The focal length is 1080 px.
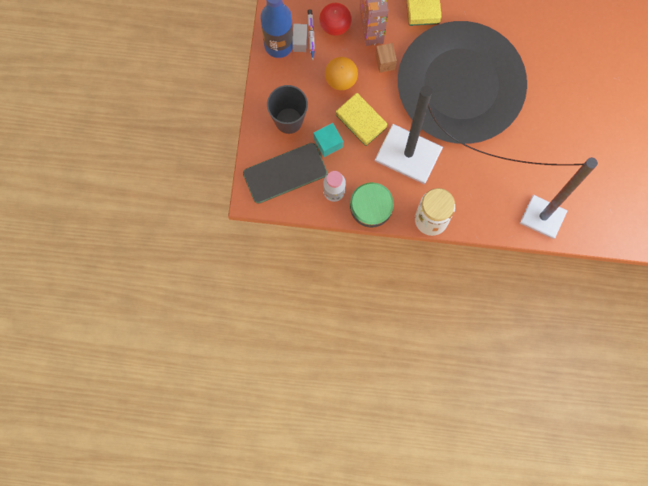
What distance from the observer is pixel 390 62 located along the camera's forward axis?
2.151 meters

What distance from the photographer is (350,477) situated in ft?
8.689

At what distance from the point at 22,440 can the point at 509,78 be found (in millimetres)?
1471

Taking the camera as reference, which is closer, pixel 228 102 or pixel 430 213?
pixel 430 213

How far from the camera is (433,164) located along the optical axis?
214.1 cm

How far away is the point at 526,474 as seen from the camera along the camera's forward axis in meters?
2.651

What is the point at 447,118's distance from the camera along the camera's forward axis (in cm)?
216.9

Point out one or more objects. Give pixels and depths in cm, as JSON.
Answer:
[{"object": "cup", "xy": [287, 108], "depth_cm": 217.3}, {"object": "block", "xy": [385, 57], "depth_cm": 214.9}]

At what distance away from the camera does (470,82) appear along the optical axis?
7.175 feet

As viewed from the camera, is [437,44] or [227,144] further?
[227,144]

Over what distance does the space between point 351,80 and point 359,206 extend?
0.254 meters

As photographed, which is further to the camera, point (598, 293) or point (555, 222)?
point (598, 293)

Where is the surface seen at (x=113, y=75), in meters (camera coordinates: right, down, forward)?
(-0.557, -0.443, 2.857)

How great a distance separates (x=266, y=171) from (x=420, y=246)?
0.736m

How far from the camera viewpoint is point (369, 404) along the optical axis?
8.807ft

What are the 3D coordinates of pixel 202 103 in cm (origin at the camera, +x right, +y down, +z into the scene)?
(-31.9, -36.8, 284.2)

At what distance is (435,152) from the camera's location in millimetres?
2145

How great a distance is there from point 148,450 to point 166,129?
0.828 meters
